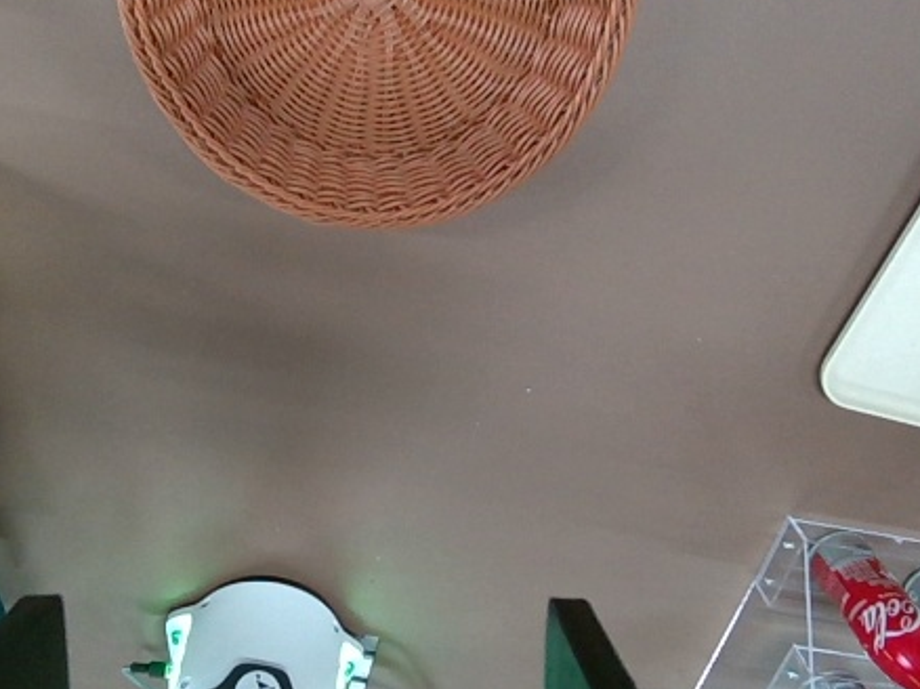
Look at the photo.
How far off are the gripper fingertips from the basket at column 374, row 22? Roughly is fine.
Around 42cm

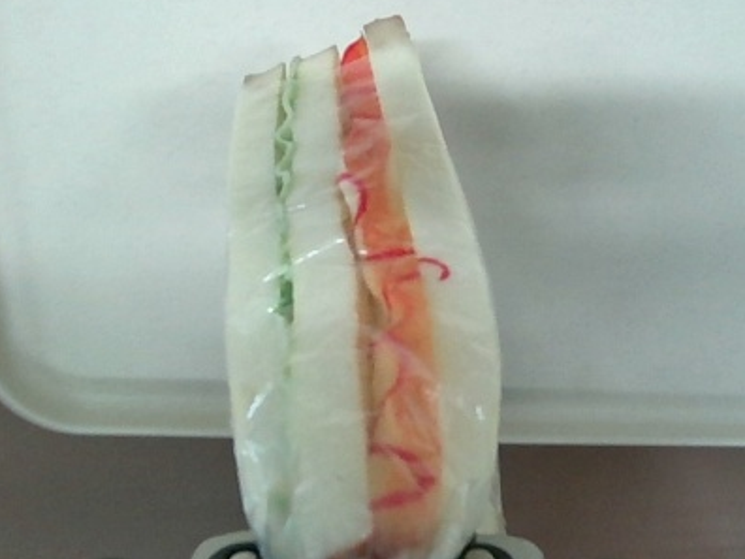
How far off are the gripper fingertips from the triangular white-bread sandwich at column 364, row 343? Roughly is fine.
Around 6cm

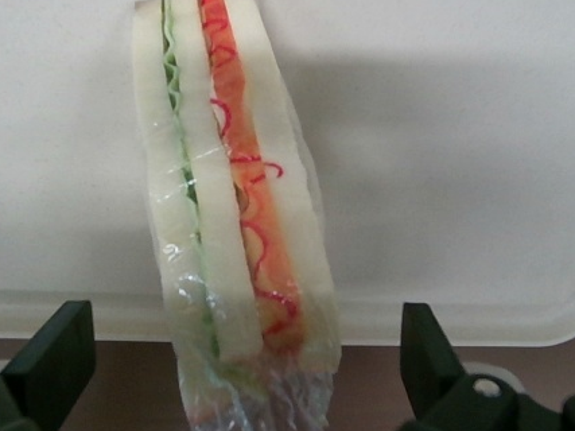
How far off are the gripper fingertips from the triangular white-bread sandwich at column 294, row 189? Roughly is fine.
Around 4cm

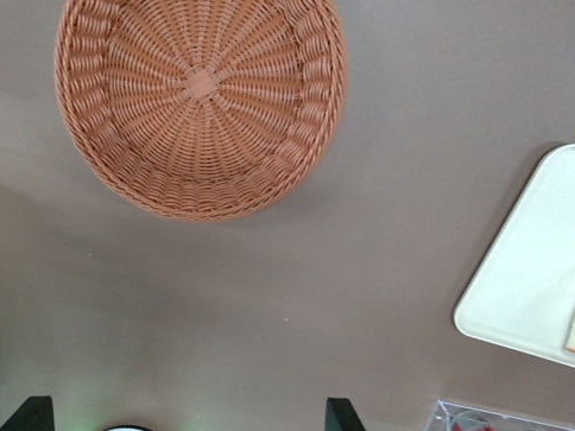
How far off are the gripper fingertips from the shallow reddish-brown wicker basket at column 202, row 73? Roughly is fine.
Around 42cm

